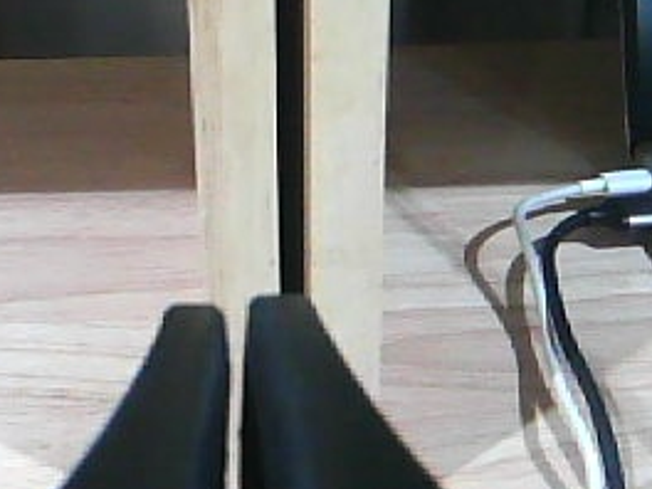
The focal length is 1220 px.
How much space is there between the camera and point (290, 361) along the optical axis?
104mm

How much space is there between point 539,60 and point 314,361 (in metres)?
0.487

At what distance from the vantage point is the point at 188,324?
111 millimetres

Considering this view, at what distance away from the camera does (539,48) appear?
58.3cm

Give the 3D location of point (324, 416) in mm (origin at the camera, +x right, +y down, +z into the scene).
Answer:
(0, 13, 95)

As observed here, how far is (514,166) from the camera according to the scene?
19.18 inches

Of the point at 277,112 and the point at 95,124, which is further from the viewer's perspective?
the point at 95,124

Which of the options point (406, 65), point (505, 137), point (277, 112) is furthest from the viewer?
point (406, 65)

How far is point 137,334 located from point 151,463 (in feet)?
1.015

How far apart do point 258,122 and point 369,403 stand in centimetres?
16.6

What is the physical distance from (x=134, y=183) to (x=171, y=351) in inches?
14.83

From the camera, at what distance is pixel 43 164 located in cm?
48.7

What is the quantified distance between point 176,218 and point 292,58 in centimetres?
19.4

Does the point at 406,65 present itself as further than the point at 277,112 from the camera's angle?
Yes

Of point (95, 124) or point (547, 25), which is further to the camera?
point (547, 25)

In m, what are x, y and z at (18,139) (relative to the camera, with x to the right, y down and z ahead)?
(-0.129, -0.043, 0.506)

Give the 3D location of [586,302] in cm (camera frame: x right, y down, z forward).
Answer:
(8.4, 1.8, 41.3)

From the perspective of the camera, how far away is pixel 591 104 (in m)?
0.532

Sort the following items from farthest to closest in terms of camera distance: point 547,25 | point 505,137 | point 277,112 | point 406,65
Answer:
point 547,25
point 406,65
point 505,137
point 277,112

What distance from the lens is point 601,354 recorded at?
0.392 meters

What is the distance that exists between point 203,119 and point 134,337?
0.493ft

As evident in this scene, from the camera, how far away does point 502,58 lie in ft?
1.884

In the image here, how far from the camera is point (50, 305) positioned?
406 millimetres
